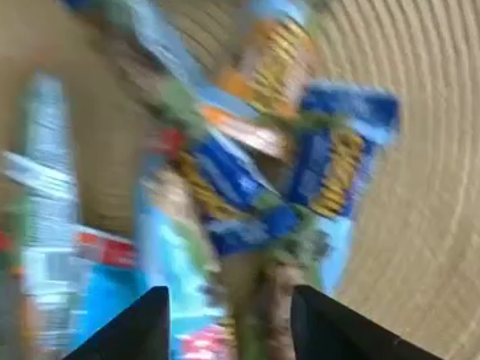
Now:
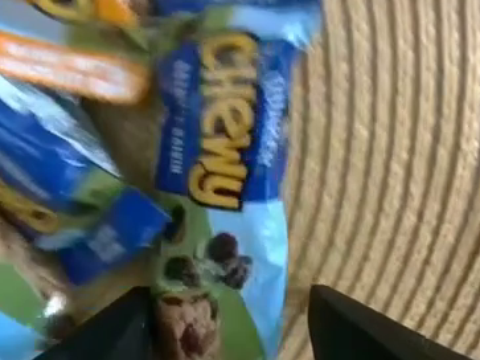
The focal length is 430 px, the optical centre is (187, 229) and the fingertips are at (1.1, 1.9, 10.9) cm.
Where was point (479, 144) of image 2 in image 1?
[462, 207]
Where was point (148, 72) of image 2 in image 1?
[292, 141]
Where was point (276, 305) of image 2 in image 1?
[336, 275]
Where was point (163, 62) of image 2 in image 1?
[303, 137]
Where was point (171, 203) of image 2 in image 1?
[298, 210]
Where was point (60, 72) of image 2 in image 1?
[248, 136]
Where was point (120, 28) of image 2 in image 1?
[284, 118]
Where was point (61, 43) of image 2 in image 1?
[252, 121]
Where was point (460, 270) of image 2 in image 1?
[443, 278]
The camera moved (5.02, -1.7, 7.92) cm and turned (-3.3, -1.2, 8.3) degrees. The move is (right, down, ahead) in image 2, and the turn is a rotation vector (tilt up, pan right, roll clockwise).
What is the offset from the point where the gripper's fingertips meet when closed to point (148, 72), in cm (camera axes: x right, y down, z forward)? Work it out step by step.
Match in image 1: (292, 141)
Lens distortion: small
Without the rotation = (292, 141) rotated by (3.3, 1.2, -8.3) degrees = (287, 99)
Disparity in x = 287 - 148 = 139 px
Pixels from centre = 287 - 187 = 100 px
Depth = (focal length * move right - pixels from centre * move ahead) / disparity = (430 * 5.02 - 100 * 7.92) / 139 = (2158.6 - 792) / 139 = 1366.6 / 139 = 9.8 cm
Right of the camera = (x - centre x) * depth / focal length = (148 - 187) * 9.8 / 430 = -0.9 cm
Down from the camera = (y - centre y) * depth / focal length = (72 - 229) * 9.8 / 430 = -3.6 cm
From the fingertips = (right, down, depth) - fingertips = (-0.9, -3.6, 9.8) - (1.1, 1.9, 10.9) = (-2.0, -5.5, -1.1) cm
Between the fingers? no
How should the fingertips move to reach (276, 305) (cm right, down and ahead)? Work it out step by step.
Match in image 1: (336, 275)
Lens distortion: small
Without the rotation = (336, 275) rotated by (3.3, 1.2, -8.3) degrees = (349, 228)
Disparity in y = 228 - 305 = -77 px
Pixels from centre = 228 - 229 = -1 px
Depth = (focal length * move down - pixels from centre * move ahead) / disparity = (430 * (-1.7) - (-1) * 7.92) / (-77) = (-731 - (-7.92)) / (-77) = -723.08 / (-77) = 9.4 cm
Right of the camera = (x - centre x) * depth / focal length = (276 - 187) * 9.4 / 430 = 1.9 cm
Down from the camera = (y - centre y) * depth / focal length = (305 - 229) * 9.4 / 430 = 1.7 cm
From the fingertips = (right, down, depth) - fingertips = (1.9, 1.7, 9.4) - (1.1, 1.9, 10.9) = (0.8, -0.2, -1.5) cm
Between the fingers? yes
